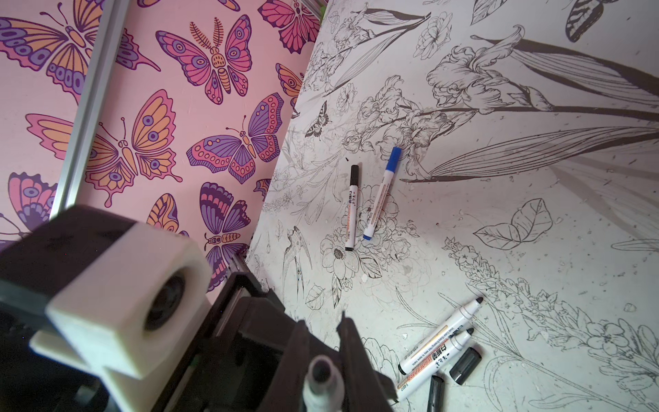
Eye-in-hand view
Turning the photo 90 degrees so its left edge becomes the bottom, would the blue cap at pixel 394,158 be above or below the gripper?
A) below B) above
B
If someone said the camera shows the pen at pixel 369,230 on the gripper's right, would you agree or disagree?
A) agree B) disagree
A
